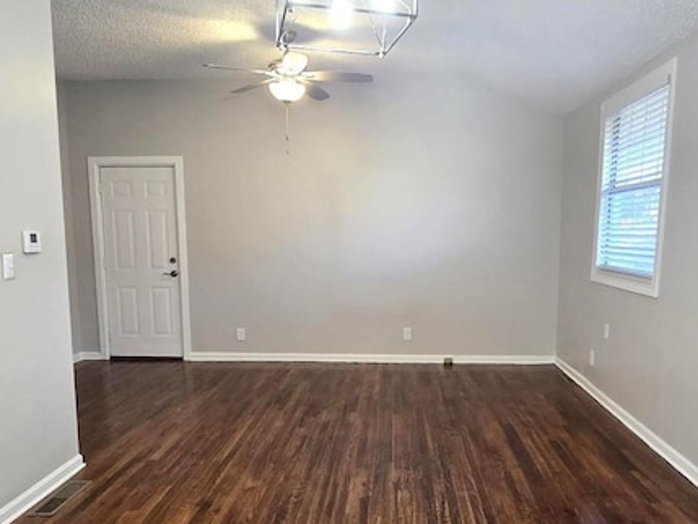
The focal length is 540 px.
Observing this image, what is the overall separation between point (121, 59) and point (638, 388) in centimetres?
479

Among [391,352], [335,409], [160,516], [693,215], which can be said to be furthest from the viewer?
[391,352]

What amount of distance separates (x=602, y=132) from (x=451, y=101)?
1.51 metres

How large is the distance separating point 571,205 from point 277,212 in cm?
283

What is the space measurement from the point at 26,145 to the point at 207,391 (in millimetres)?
2442

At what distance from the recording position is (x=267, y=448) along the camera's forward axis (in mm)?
3241

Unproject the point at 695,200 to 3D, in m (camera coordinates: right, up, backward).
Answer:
(1.89, 0.33, -2.86)

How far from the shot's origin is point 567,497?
99.4 inches

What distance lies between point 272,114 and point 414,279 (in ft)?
6.96

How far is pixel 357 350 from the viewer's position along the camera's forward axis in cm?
547

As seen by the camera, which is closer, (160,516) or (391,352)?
(160,516)

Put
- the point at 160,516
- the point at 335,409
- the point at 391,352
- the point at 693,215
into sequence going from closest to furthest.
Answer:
the point at 160,516 → the point at 693,215 → the point at 335,409 → the point at 391,352

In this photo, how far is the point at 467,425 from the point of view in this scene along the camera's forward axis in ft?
11.8

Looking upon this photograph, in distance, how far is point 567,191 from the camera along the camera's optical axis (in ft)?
16.7

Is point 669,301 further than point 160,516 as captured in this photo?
Yes

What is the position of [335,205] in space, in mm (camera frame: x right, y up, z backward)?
(-120, 544, -5401)

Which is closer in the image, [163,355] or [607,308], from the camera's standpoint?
[607,308]

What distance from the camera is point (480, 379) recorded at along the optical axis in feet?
15.6

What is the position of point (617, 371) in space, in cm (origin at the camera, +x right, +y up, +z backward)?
(198, -81, -379)

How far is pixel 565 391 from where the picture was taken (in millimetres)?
4369

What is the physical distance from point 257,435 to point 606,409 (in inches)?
101

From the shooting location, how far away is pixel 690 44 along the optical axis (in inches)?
119

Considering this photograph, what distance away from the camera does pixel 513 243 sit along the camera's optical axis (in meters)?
5.28
